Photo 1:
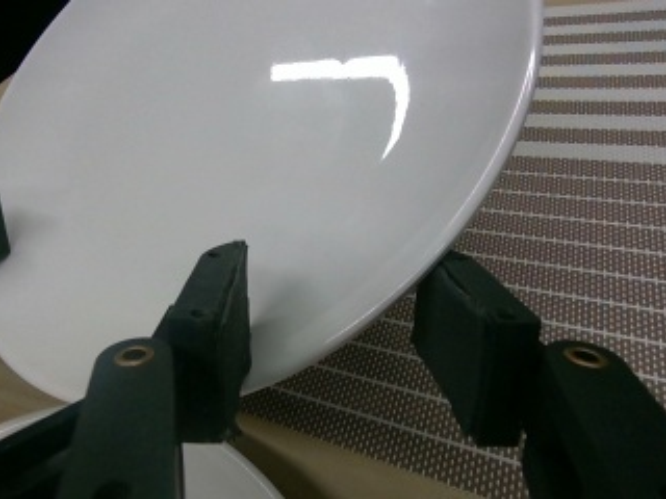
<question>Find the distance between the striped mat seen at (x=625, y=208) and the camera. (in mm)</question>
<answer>191</answer>
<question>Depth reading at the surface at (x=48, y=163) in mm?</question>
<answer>172</answer>
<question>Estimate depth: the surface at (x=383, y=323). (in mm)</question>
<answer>178</answer>
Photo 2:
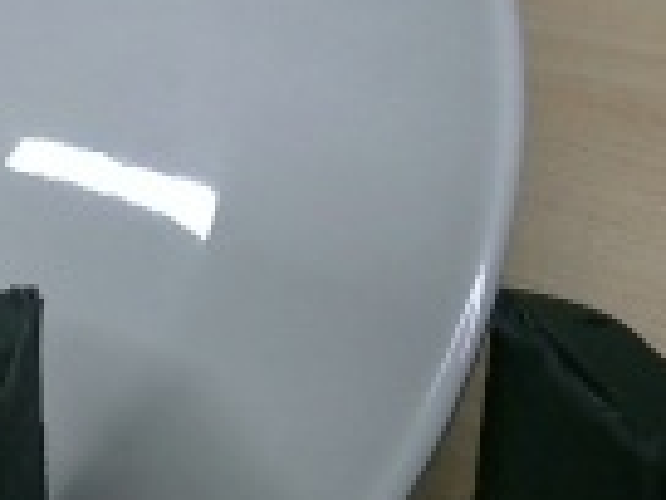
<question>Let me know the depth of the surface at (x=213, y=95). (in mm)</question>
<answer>130</answer>
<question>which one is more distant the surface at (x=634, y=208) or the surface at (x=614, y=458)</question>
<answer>surface at (x=634, y=208)</answer>
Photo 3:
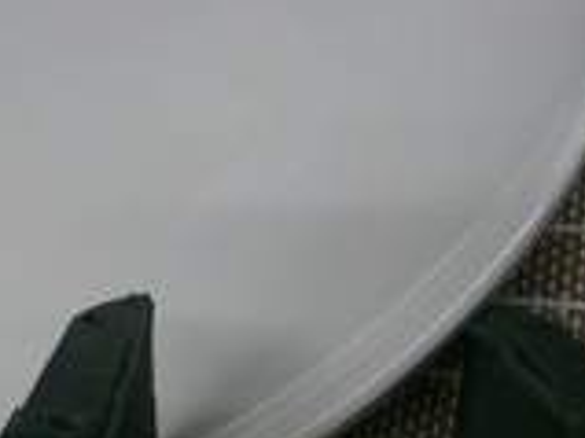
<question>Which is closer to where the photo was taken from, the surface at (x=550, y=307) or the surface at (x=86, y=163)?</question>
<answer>surface at (x=550, y=307)</answer>
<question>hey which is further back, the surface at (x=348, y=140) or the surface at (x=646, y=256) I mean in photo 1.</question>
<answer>surface at (x=646, y=256)</answer>
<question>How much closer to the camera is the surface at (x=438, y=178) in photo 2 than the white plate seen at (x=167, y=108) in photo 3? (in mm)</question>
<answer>58</answer>
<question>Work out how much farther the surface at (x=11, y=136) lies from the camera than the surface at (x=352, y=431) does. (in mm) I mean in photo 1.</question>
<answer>23</answer>
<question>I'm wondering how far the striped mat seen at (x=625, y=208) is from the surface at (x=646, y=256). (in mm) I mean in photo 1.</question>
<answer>24</answer>
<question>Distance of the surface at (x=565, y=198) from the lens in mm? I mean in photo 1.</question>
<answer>201</answer>
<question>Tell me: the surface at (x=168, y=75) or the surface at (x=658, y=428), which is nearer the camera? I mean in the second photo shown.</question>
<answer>surface at (x=658, y=428)</answer>
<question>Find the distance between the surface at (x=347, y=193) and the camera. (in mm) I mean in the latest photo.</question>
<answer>133</answer>
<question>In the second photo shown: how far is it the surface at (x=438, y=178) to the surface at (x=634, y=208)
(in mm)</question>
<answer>51</answer>
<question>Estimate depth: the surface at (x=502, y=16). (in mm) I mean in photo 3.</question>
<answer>123</answer>
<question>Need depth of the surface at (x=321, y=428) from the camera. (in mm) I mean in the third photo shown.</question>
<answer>87</answer>
